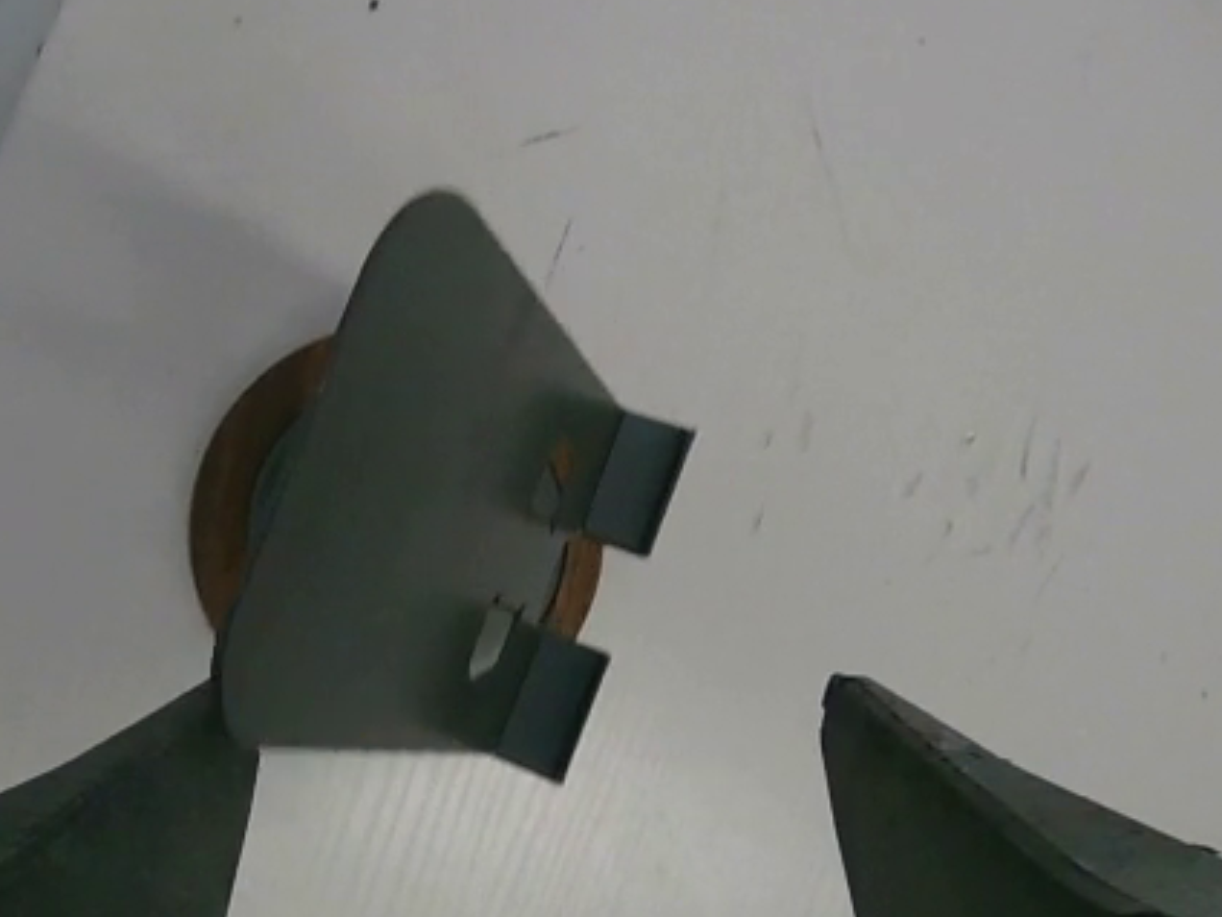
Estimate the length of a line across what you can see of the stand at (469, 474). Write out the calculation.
Real size ~ 6.8 cm
Edge pixels: (365, 747), (538, 295)
Size in pixels = sqrt((538 - 365)**2 + (747 - 295)**2) = 484 px
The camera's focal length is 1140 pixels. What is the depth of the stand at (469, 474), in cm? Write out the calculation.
Distance = focal length * real size / size in pixels = 1140 * 6.8 / 484 = 16.0 cm
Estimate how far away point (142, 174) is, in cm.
23.8
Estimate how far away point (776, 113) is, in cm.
28.7
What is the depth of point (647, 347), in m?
0.278
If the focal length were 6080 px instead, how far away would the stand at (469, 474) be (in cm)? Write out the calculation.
Distance = focal length * real size / size in pixels = 6080 * 6.8 / 484 = 85.4 cm
